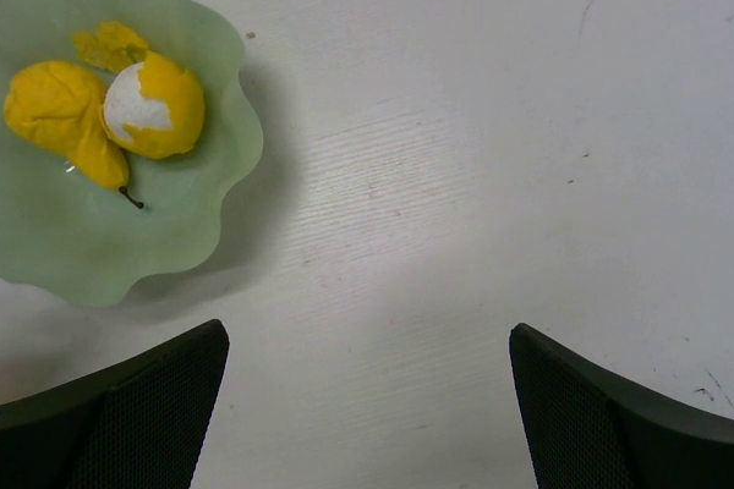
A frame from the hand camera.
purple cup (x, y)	Can't see any purple cup
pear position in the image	(55, 109)
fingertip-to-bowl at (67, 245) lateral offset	Left by 22.3 cm
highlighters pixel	Highlighters not visible
